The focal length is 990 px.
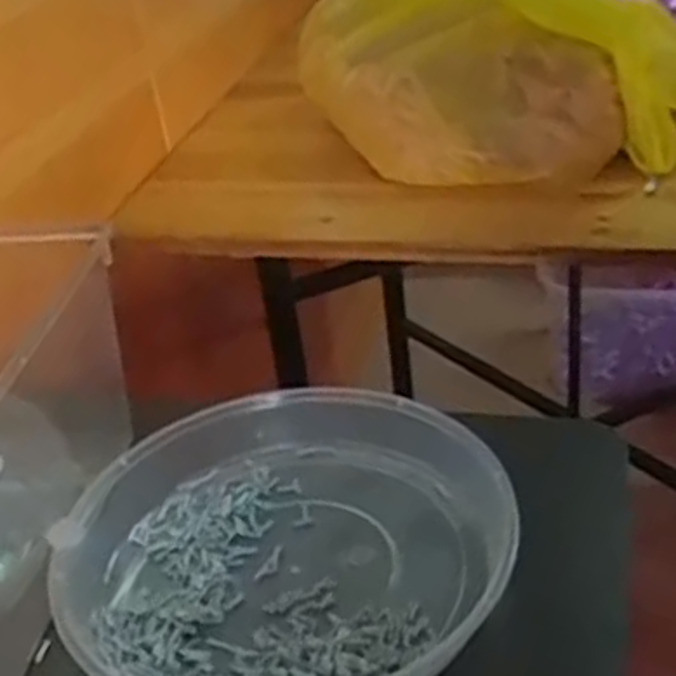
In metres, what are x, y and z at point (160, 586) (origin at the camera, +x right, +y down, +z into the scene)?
(-0.094, 0.132, 0.531)

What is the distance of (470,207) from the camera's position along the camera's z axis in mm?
923

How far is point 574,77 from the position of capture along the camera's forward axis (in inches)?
37.07

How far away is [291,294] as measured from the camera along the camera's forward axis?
1.215m

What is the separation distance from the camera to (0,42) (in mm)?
1306

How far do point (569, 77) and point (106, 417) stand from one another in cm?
56.4

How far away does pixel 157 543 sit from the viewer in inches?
22.12

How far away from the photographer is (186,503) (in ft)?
1.935

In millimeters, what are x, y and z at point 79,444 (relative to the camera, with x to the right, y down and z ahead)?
(-165, 68, 643)

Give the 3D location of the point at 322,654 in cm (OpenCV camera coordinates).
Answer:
(-0.7, 15.1, 47.3)

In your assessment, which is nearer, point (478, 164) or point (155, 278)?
point (478, 164)

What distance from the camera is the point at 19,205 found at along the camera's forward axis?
143.3cm

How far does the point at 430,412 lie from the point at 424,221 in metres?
0.356

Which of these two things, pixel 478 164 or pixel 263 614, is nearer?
pixel 263 614

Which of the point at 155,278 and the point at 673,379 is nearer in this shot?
the point at 155,278

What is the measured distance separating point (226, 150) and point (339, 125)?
16.3 cm

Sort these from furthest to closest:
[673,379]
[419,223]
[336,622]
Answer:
1. [673,379]
2. [419,223]
3. [336,622]

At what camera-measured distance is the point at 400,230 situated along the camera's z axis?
0.912m

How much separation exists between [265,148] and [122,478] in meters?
0.633

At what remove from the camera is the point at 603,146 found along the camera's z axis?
940 millimetres

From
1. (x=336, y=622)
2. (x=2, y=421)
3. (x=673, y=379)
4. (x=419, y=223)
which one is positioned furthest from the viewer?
(x=673, y=379)

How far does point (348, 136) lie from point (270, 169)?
0.432 feet

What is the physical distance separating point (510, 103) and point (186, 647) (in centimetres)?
67.1
